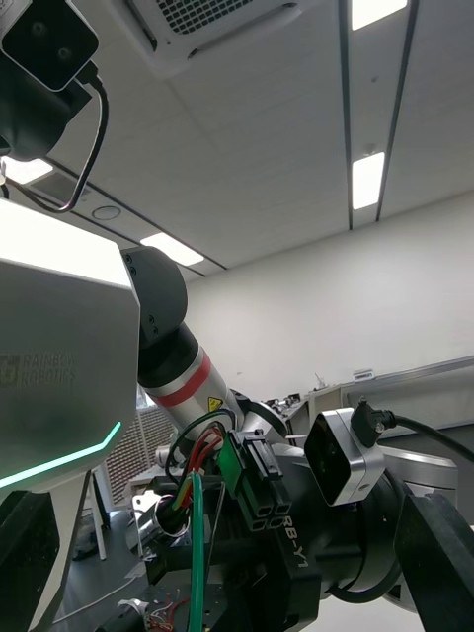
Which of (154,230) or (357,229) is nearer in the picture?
(154,230)

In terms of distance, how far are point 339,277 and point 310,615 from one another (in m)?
4.87

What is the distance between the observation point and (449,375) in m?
4.42

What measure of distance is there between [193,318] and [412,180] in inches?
126.11

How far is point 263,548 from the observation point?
238 millimetres

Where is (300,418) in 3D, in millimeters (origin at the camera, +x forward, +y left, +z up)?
(3993, -711, -1041)

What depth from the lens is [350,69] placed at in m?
2.28

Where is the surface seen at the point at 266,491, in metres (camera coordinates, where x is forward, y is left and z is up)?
(0.190, -0.017, -0.086)

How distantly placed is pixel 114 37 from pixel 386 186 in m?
3.01

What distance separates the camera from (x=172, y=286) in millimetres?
410

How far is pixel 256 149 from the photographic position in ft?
9.40

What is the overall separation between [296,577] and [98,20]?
2109 mm

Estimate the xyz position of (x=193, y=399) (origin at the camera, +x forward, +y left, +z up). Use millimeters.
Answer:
(462, 46, -98)

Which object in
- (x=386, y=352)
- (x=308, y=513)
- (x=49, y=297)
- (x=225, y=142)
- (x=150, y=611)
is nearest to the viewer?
(x=49, y=297)

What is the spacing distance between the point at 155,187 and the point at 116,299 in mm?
3048

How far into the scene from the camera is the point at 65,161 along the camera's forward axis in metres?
2.53

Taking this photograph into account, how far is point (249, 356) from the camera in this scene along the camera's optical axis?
16.875 feet

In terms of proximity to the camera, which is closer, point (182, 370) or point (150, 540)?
point (150, 540)

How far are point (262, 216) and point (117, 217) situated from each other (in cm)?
146.7

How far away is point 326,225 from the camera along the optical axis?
182.30 inches

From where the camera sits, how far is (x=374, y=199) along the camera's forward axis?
13.708 feet

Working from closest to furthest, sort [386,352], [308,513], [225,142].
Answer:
[308,513], [225,142], [386,352]

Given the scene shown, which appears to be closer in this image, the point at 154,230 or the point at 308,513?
the point at 308,513
